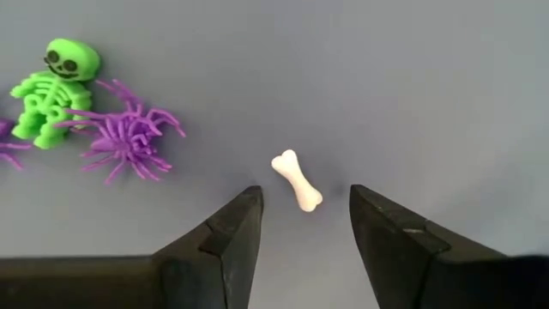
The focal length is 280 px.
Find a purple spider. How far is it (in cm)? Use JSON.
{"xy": [127, 136], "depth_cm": 9.0}
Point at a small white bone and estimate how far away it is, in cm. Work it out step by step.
Position in the image: (297, 179)
Endpoints: (280, 155), (315, 207)
Apparent size = sqrt((315 - 280)^2 + (207 - 155)^2) = 63 px
True size ≈ 2.4 cm
Depth = focal length * true size / apparent size = 280 * 2.4 / 63 = 10.7 cm
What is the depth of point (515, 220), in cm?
12.4
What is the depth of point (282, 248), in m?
0.115
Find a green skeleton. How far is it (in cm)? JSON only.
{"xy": [47, 90], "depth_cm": 8.1}
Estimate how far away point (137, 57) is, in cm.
9.0
